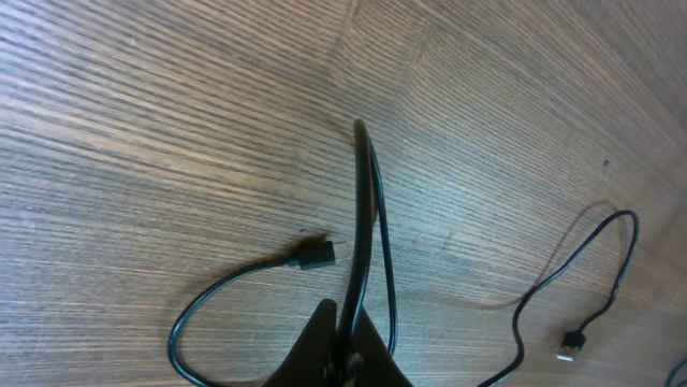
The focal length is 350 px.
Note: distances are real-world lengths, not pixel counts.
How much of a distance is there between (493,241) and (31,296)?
0.222 metres

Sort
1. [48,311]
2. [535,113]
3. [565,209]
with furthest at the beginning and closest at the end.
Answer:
[565,209]
[535,113]
[48,311]

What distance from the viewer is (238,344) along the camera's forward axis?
0.157 metres

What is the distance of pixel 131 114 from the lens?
0.375 ft

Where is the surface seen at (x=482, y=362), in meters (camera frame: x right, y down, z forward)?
(0.101, 0.122, 0.251)

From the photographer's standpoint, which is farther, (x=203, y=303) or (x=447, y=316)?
(x=447, y=316)

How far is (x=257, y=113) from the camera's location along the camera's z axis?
13.2 cm

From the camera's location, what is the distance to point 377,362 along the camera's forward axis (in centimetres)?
6.1

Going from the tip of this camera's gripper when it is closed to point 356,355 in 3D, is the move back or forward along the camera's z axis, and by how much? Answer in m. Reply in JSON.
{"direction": "back", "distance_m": 0.032}

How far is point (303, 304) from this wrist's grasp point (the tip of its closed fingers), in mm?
76

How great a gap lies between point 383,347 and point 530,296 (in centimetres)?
23.3

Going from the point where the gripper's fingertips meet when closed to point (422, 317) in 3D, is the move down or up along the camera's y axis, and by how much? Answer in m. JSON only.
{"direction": "down", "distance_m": 0.040}

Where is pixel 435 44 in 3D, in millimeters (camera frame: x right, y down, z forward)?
(42, -68, 158)

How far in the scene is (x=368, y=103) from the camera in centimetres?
15.2

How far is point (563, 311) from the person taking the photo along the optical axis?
283mm

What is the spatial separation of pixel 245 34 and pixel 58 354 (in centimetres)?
13.3

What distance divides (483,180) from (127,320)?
0.184 metres

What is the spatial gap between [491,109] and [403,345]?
0.143 metres

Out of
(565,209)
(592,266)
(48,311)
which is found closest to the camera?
(48,311)

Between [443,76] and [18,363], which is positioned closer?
[18,363]

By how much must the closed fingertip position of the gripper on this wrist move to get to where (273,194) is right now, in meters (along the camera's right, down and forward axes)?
(-0.028, -0.034, 0.049)

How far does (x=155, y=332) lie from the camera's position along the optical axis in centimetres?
13.8

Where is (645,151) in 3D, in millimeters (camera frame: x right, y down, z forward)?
(236, -34, 270)

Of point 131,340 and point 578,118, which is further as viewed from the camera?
point 578,118

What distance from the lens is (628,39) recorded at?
0.220 m

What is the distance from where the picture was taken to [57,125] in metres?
0.106

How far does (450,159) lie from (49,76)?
0.164 meters
